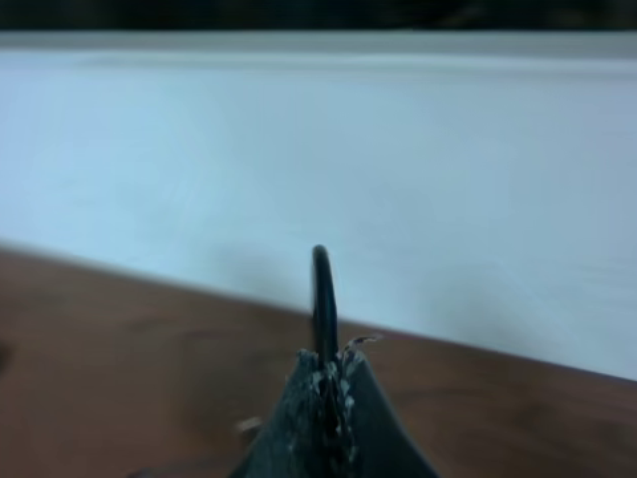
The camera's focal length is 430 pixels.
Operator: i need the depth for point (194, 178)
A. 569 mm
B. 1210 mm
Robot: A
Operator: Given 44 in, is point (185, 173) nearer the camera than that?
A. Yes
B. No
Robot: A
